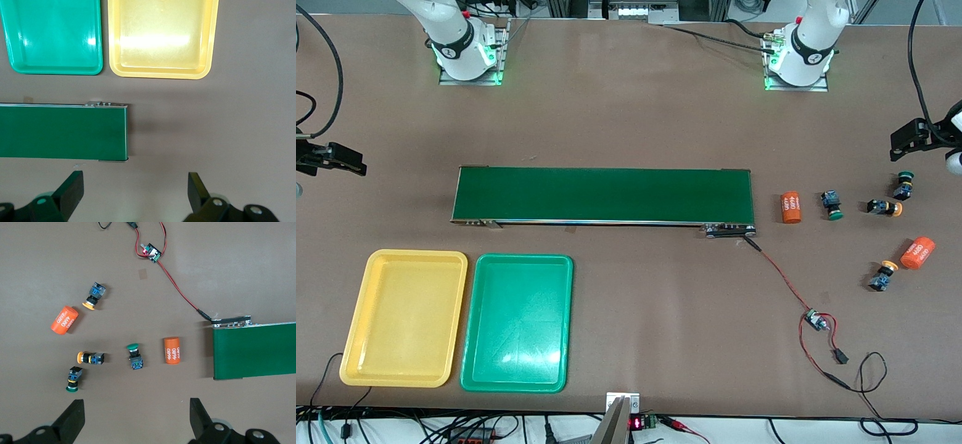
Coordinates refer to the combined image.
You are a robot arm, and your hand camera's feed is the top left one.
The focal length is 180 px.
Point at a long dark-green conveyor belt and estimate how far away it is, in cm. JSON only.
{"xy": [62, 132], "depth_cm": 47.6}
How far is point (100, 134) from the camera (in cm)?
47.7
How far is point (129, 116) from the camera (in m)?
0.53
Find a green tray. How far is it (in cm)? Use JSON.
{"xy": [56, 70], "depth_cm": 48.2}
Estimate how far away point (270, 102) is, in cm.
51.0
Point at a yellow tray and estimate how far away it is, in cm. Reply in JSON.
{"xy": [159, 73], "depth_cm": 47.7}
